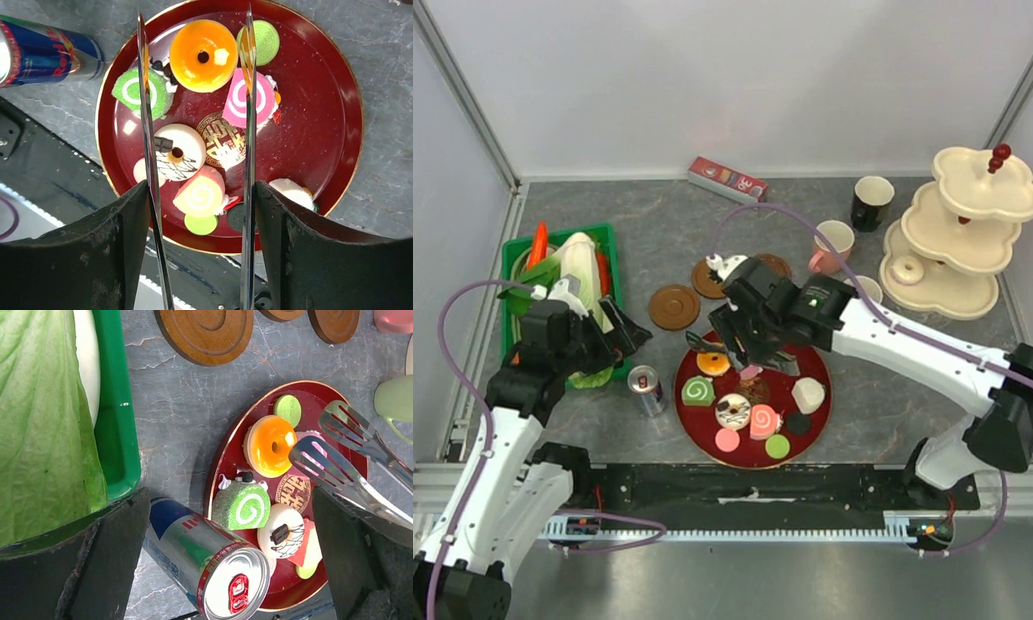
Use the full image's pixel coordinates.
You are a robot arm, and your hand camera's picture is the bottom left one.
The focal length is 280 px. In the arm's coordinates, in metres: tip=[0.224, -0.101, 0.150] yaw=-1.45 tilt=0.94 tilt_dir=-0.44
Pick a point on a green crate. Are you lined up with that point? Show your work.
Green crate: pixel (114, 412)
Going straight down, the gripper lands at: (143, 463)
Error right in the image ~ -0.037 m
Error up in the image ~ 0.044 m
Image right, in the arm's axes = (cos(yaw), sin(yaw)) = (cos(-1.45), sin(-1.45)) = (0.121, -0.993)
Image up, in the arm's axes = (-sin(yaw), cos(yaw)) = (0.993, 0.121)
Move = error right * image right + error up * image up = -0.037 * (0.121, -0.993) + 0.044 * (0.993, 0.121) = (0.039, 0.042) m
Target = tip + move = (0.224, -0.101) + (0.039, 0.042) = (0.263, -0.059) m
Distance to move = sqrt(0.039**2 + 0.042**2) = 0.057 m
Lined up (within 0.02 m)? 0.057 >= 0.02, so no
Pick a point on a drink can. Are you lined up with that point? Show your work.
Drink can: pixel (208, 563)
Going straight down, the gripper lands at: (143, 463)
Error right in the image ~ -0.005 m (measured in the arm's xy plane; from this camera angle, the point appears right of the landing spot)
Error up in the image ~ -0.046 m
Image right, in the arm's axes = (cos(yaw), sin(yaw)) = (cos(-1.45), sin(-1.45)) = (0.121, -0.993)
Image up, in the arm's axes = (-sin(yaw), cos(yaw)) = (0.993, 0.121)
Move = error right * image right + error up * image up = -0.005 * (0.121, -0.993) + (-0.046) * (0.993, 0.121) = (-0.046, -0.001) m
Target = tip + move = (0.224, -0.101) + (-0.046, -0.001) = (0.178, -0.102) m
Distance to move = sqrt((-0.046)**2 + (-0.001)**2) = 0.046 m
Lined up (within 0.02 m)? 0.046 >= 0.02, so no
